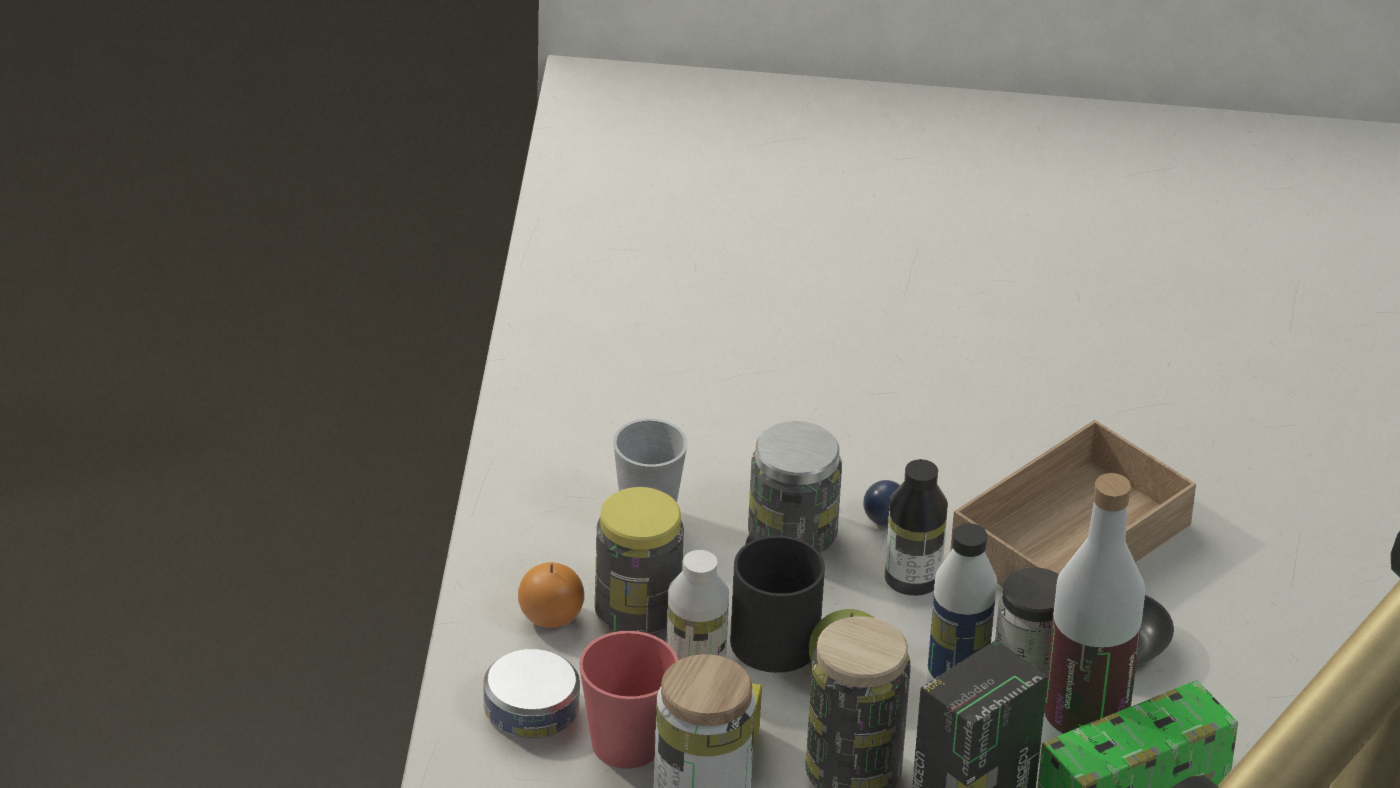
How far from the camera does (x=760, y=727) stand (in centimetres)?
422.3

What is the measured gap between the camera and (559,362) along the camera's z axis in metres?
4.606

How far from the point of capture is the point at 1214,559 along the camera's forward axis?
4.417 metres

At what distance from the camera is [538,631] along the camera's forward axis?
431.0 cm

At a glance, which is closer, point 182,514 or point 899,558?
point 899,558

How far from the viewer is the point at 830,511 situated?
4374 millimetres

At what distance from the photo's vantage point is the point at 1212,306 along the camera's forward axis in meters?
4.707

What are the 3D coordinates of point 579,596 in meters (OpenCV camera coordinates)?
(-0.108, 0.182, 4.292)

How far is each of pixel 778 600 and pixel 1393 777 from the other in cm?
63.7

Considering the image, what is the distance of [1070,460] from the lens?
176.63 inches

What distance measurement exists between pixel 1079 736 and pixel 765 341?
27.42 inches

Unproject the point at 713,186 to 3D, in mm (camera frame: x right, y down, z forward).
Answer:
(14, -210, 4831)

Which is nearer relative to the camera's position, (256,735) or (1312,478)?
(1312,478)

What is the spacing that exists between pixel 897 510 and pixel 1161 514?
0.262m

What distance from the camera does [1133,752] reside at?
4.083 metres

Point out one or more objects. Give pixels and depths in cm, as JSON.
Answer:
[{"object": "bottle", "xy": [916, 530], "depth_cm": 431.4}, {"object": "can", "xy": [531, 693], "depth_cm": 419.6}]

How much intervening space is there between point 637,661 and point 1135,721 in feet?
1.437

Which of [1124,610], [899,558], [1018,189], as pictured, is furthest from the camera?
[1018,189]
